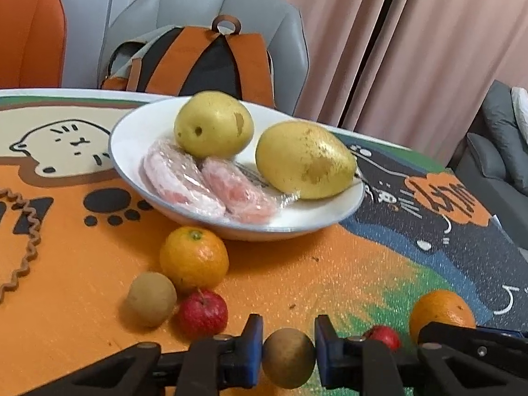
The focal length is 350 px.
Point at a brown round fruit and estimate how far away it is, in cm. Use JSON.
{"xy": [287, 349], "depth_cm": 12.8}
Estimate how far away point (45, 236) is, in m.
0.188
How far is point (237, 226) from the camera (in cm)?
19.3
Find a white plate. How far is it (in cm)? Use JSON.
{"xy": [150, 123], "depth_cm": 27.3}
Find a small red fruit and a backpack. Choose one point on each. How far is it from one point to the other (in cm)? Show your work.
Small red fruit: at (202, 315), depth ≈ 16.7 cm
Backpack: at (181, 62), depth ≈ 59.0 cm
Gap in the image plane ≈ 42.2 cm
Depth gap = 59.0 - 16.7 = 42.3 cm
Distance = √(gap in the image plane² + depth gap²) = √(42.2² + 42.3²) = 59.8 cm
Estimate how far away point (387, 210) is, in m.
0.343
